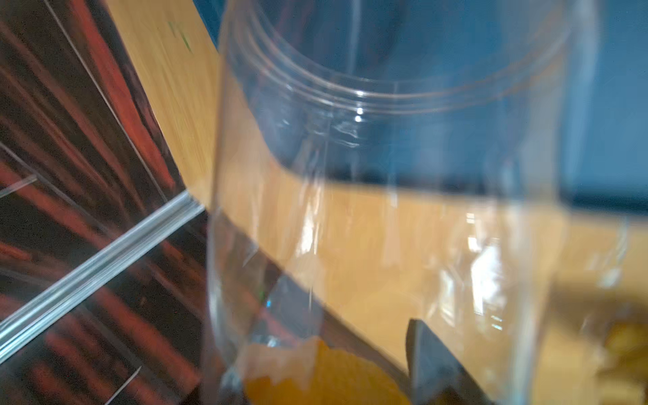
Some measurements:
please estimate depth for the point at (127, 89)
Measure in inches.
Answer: 12.5 in.
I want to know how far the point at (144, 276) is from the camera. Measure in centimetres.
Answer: 49.0 cm.
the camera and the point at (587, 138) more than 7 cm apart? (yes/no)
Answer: Yes.
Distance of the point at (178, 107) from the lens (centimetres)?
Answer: 26.6 cm.
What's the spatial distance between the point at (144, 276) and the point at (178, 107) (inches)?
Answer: 15.9 in.
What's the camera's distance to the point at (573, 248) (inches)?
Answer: 4.9 in.
